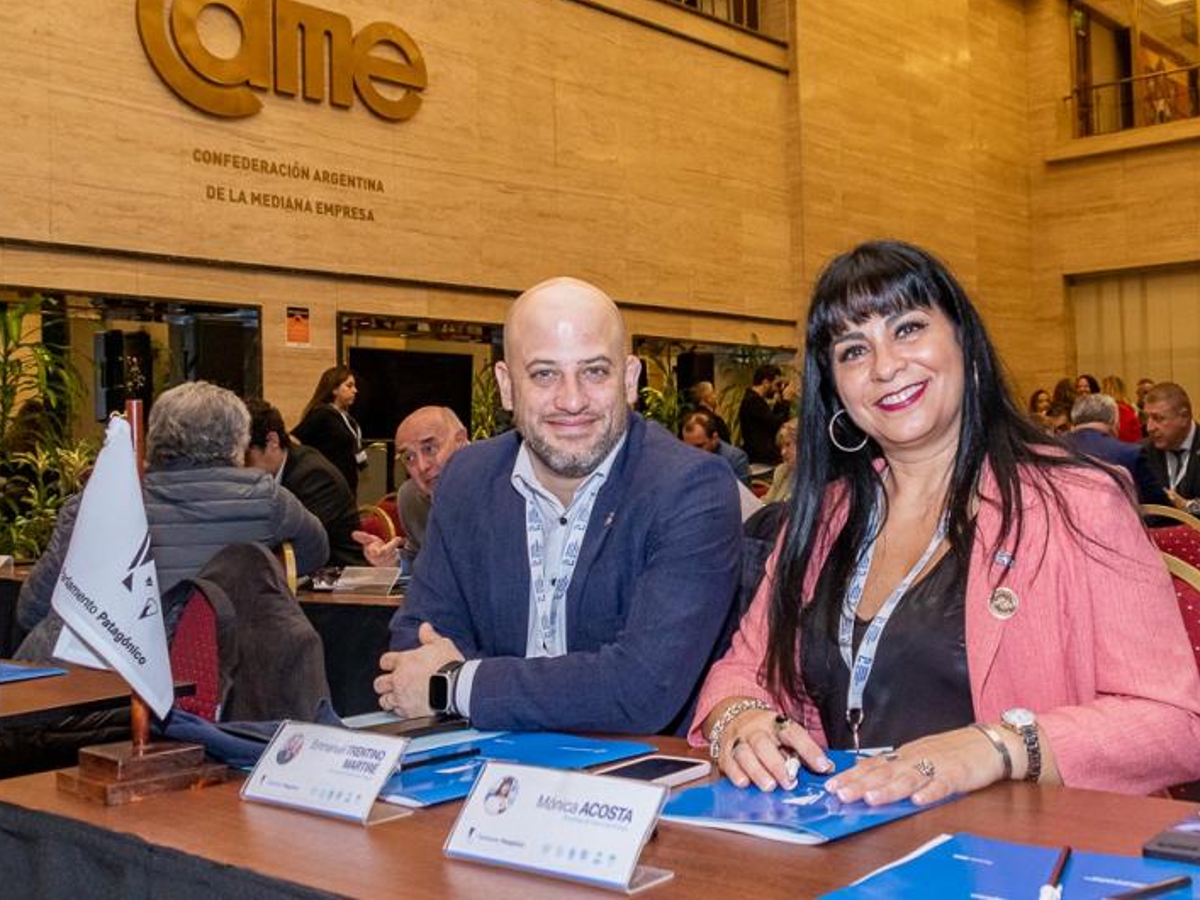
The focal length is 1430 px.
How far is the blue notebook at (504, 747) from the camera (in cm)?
178.9
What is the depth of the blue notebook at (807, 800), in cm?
149.9
